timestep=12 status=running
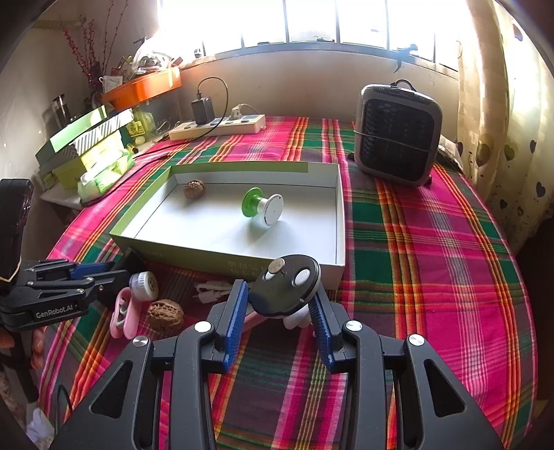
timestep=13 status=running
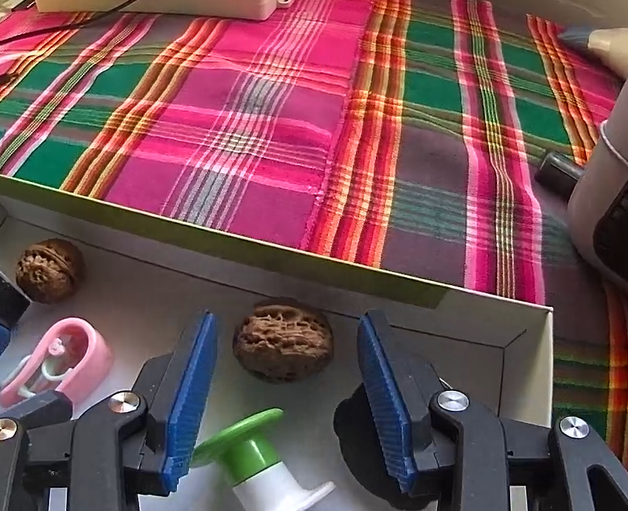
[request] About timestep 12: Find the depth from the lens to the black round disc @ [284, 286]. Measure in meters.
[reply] Approximately 0.104 metres
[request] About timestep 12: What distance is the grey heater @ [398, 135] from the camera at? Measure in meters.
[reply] Approximately 0.212 metres
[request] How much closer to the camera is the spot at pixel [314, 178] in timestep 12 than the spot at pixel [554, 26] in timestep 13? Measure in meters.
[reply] 0.053 metres
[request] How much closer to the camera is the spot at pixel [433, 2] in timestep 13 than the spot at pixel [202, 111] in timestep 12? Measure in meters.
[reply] 0.131 metres
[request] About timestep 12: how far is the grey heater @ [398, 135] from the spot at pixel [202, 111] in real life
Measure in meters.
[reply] Approximately 0.435 metres
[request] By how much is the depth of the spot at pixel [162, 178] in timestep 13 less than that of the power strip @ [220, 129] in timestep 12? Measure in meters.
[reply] 0.256 metres
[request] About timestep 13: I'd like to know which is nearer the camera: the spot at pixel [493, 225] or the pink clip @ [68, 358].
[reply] The pink clip @ [68, 358]
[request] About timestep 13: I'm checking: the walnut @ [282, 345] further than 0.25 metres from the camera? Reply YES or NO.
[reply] NO
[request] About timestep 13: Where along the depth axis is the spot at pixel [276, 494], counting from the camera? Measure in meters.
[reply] Approximately 0.098 metres
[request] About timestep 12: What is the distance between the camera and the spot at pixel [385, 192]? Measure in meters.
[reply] Approximately 0.249 metres
